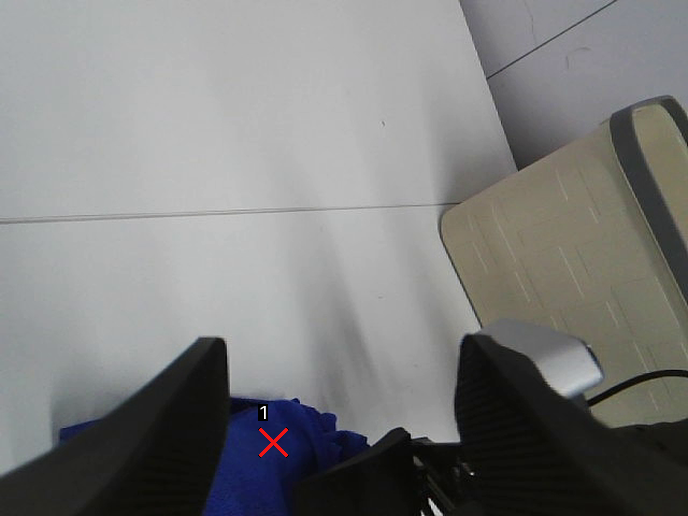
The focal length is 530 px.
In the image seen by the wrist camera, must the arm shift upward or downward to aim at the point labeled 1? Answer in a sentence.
To face the point labeled 1 head-on, the arm should shift in its camera frame down.

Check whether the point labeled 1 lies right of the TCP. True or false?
false

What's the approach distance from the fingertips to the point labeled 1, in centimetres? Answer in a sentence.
Moving straight along its axis, the tool tip reaches the level of the point labeled 1 after 15.1 centimetres.

